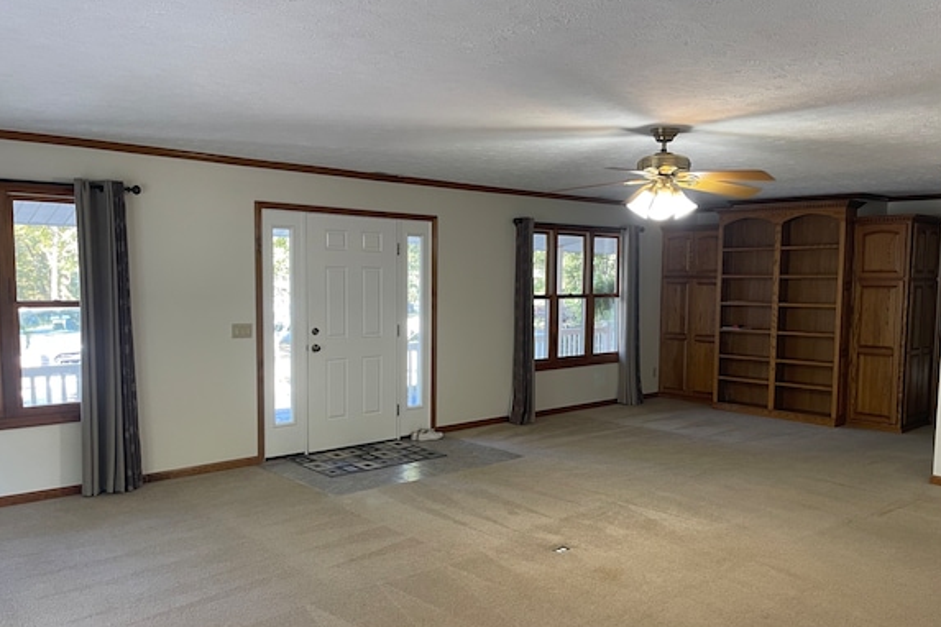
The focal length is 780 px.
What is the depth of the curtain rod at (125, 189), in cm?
538.3
